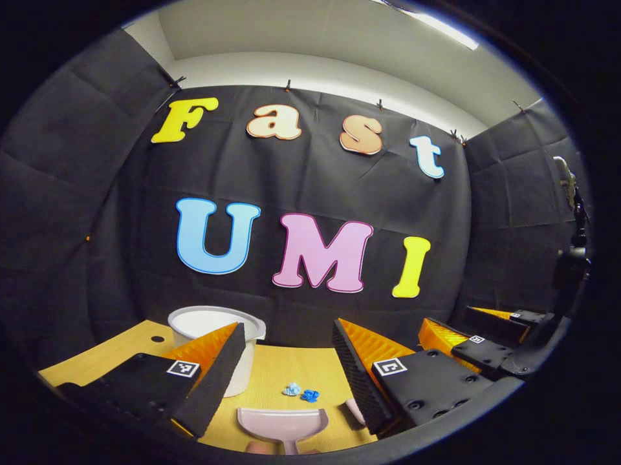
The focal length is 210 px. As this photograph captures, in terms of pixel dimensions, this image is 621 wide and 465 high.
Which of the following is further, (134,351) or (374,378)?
(134,351)

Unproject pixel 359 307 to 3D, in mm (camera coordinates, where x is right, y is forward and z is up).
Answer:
(190, 706, -313)

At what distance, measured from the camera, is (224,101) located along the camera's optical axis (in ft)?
2.398

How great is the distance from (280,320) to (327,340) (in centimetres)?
20.3

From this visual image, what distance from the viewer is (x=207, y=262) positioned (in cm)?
64.9

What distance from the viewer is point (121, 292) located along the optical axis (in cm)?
58.1

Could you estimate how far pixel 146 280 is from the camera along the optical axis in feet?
2.027

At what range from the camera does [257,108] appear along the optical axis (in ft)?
2.446

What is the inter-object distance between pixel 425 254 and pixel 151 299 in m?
1.135

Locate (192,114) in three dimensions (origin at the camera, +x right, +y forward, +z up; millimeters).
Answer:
(-521, 694, 633)

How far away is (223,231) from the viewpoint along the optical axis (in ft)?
2.190

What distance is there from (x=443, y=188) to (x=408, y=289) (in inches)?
20.80

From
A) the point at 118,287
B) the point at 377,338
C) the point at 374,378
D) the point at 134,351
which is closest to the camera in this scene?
the point at 374,378

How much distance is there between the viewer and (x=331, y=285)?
2.286ft

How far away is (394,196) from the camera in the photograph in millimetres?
749

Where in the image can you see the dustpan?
(281, 423)

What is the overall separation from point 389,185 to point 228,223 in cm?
62.2

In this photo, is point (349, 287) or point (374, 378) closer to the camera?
point (374, 378)
